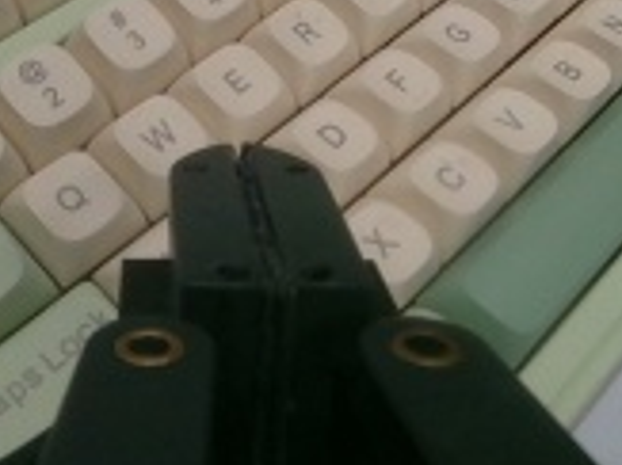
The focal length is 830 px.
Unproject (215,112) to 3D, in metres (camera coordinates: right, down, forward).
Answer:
(-0.017, -0.021, 0.143)

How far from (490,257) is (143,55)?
0.067m

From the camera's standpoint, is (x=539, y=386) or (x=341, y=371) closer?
(x=341, y=371)

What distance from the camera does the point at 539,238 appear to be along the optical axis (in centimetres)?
14.8

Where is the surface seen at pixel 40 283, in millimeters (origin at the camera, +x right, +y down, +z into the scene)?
(-41, 8, 122)

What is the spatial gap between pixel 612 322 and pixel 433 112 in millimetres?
46

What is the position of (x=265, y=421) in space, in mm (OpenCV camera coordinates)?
(-4, 17, 76)

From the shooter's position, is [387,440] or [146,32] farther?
[146,32]

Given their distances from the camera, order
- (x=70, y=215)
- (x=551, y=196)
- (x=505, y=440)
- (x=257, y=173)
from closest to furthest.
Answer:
1. (x=505, y=440)
2. (x=257, y=173)
3. (x=70, y=215)
4. (x=551, y=196)

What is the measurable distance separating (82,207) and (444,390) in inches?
3.08

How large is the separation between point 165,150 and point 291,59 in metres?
0.032

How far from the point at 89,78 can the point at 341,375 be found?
0.087 metres

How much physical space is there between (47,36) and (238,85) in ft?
0.120

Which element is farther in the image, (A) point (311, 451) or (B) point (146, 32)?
(B) point (146, 32)

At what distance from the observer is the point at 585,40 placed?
0.175 meters

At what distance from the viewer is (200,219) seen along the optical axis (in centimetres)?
8.0

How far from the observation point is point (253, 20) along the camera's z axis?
158 millimetres

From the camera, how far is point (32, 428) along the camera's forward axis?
0.111 meters

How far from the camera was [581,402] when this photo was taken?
0.143 meters

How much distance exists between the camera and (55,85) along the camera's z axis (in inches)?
5.24

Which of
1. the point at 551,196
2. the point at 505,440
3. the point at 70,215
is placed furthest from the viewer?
the point at 551,196

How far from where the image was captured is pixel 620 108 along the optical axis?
170mm

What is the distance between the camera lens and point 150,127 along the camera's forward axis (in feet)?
0.451
